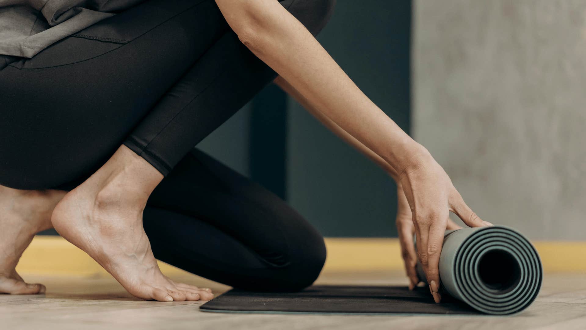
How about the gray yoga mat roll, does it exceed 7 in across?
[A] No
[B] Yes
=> A
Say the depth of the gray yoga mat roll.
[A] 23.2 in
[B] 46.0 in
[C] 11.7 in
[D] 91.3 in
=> B
